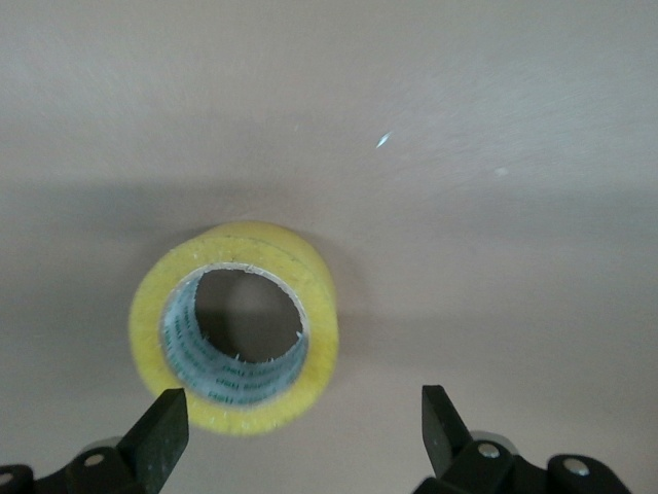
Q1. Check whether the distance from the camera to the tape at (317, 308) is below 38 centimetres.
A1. Yep.

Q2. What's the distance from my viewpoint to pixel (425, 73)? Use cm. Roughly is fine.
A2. 20 centimetres.

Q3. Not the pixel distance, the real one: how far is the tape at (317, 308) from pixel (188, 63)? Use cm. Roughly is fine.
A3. 14 centimetres.

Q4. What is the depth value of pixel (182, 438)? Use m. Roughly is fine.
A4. 0.14 metres.

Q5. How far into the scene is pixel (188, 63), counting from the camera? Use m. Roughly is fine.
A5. 0.20 metres.

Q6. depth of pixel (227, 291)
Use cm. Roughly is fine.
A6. 23 centimetres.

